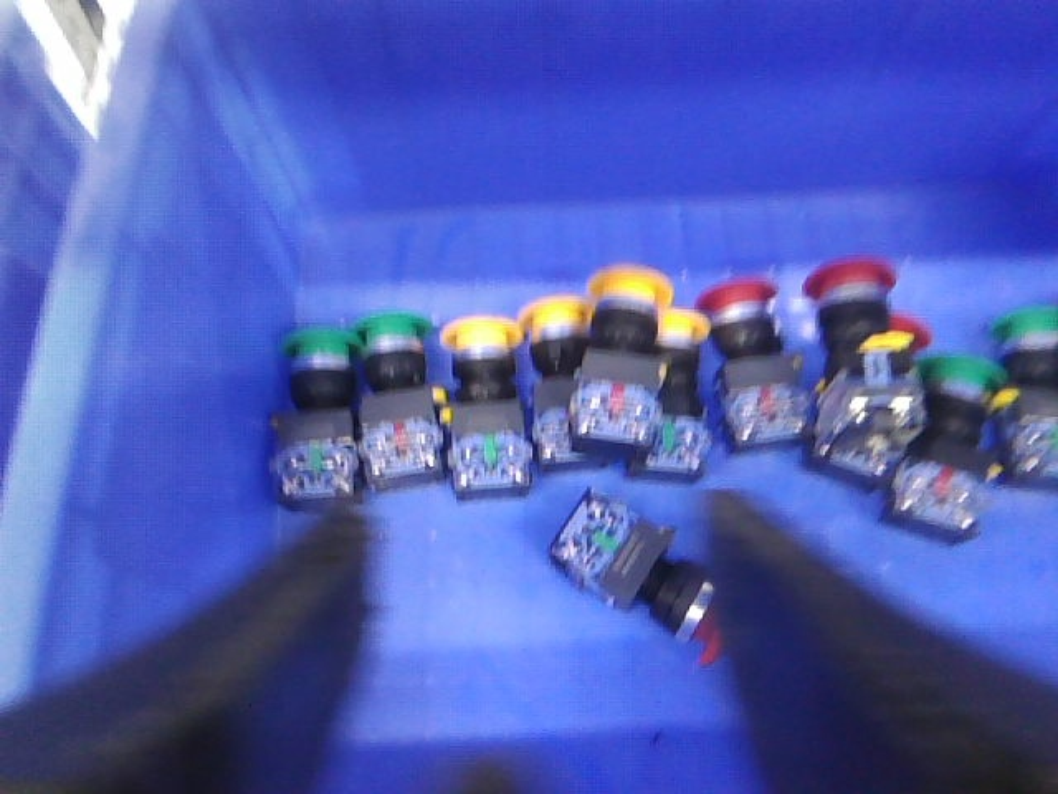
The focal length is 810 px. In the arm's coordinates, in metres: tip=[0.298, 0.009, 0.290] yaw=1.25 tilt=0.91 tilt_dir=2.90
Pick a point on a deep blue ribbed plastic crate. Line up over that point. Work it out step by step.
Deep blue ribbed plastic crate: at (321, 161)
Spot straight below the gripper: (561, 767)
Gap right in the picture ≈ -0.104 m
Gap up in the picture ≈ 0.233 m
Picture right, in the arm's axes = (cos(yaw), sin(yaw)) = (cos(1.25), sin(1.25)) = (0.315, 0.949)
Picture up, in the arm's axes = (-sin(yaw), cos(yaw)) = (-0.949, 0.315)
Move = gap right × picture right + gap up × picture up = -0.104 × (0.315, 0.949) + 0.233 × (-0.949, 0.315) = (-0.254, -0.025) m
Goal = tip + move = (0.298, 0.009) + (-0.254, -0.025) = (0.044, -0.016) m
Distance to move = √((-0.254)² + (-0.025)²) = 0.255 m
Lined up before the move (within 0.02 m)? 0.255 ≥ 0.02, so no
